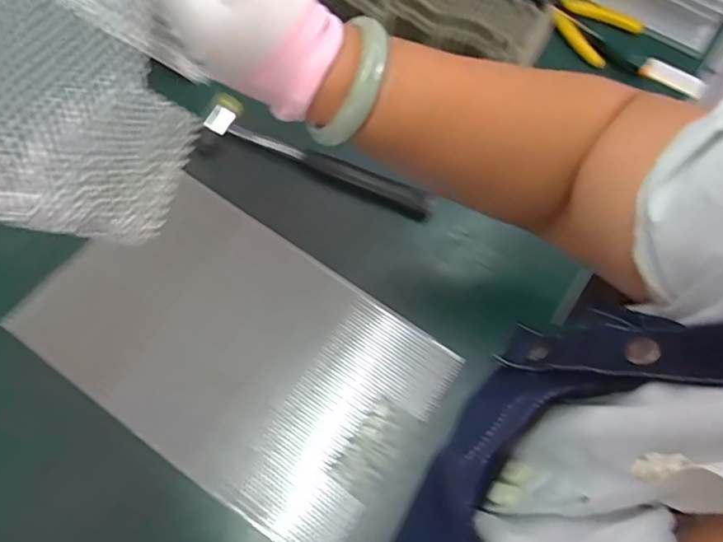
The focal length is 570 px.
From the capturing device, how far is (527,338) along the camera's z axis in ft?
1.119

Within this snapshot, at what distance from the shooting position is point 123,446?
0.519m

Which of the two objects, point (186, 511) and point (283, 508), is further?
point (186, 511)

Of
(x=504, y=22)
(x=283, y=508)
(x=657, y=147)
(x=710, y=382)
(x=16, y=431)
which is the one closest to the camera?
(x=710, y=382)

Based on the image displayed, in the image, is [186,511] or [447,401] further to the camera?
[186,511]

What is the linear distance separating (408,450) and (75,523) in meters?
0.272

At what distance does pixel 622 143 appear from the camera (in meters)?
0.325

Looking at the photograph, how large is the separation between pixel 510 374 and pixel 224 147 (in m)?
0.362

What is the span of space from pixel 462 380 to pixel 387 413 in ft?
0.221

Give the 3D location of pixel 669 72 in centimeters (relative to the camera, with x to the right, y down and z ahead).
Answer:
(32.5, -20.9, 59.2)

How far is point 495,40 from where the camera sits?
0.555 meters

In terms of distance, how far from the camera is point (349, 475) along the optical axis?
17.60 inches

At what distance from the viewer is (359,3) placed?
1.928ft

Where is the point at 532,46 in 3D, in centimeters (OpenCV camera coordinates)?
(16.7, -21.8, 55.2)

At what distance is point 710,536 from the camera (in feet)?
0.635

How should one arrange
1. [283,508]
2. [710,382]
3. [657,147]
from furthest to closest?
[283,508]
[657,147]
[710,382]

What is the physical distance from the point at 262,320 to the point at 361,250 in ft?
0.424

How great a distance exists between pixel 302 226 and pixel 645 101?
348 millimetres

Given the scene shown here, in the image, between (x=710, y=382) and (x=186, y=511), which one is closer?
(x=710, y=382)

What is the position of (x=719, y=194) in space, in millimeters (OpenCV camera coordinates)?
(158, -34, 247)

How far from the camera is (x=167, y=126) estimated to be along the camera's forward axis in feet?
0.803

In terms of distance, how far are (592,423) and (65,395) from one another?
1.495 feet

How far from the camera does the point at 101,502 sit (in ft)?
1.596
